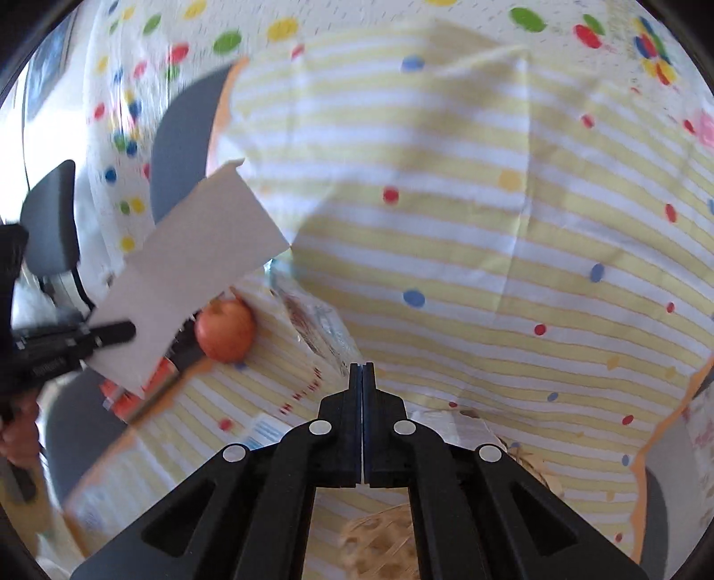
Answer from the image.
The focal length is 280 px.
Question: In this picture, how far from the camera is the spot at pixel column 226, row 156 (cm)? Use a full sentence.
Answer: In camera coordinates, the spot at pixel column 226, row 156 has a depth of 21.7 cm.

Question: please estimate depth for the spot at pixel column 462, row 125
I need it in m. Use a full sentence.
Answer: Seen from the camera, the spot at pixel column 462, row 125 lies at a depth of 0.132 m.

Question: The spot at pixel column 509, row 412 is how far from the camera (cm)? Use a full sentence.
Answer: In camera coordinates, the spot at pixel column 509, row 412 has a depth of 22.0 cm.

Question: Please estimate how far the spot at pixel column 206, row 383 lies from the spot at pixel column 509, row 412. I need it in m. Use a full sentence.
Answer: Between the spot at pixel column 206, row 383 and the spot at pixel column 509, row 412, the distance is 0.326 m.

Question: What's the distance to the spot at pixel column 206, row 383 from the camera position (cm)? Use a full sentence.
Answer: In camera coordinates, the spot at pixel column 206, row 383 has a depth of 27.6 cm.

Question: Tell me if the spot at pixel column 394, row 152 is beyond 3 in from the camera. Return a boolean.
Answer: True

